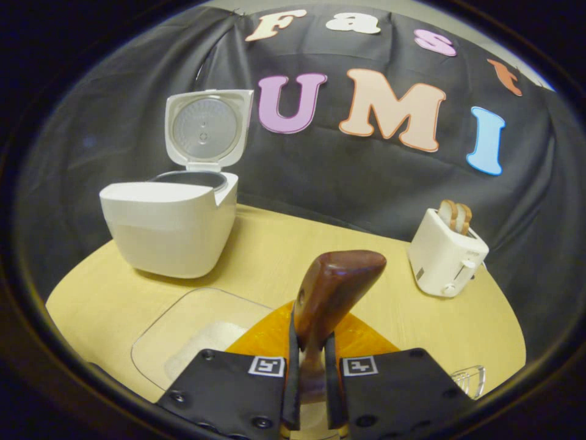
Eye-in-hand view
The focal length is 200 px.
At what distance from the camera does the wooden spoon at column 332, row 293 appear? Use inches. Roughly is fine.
roughly 3 inches

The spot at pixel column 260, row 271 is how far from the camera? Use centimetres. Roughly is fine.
roughly 39 centimetres

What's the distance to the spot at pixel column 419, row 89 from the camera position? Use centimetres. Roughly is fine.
roughly 43 centimetres

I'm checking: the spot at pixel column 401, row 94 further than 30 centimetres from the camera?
yes

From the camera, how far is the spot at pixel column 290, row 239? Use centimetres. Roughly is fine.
roughly 51 centimetres

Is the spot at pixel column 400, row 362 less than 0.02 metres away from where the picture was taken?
no

